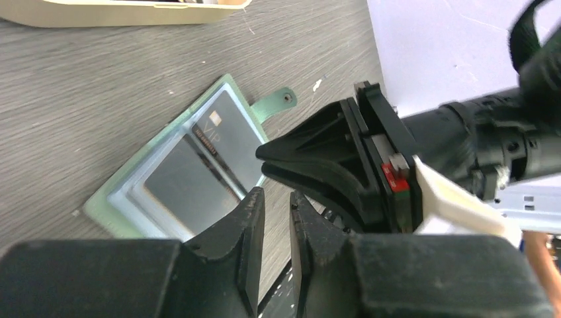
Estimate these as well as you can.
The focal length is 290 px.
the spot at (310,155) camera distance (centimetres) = 19.5
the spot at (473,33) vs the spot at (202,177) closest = spot at (202,177)
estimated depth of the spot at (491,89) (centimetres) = 55.4
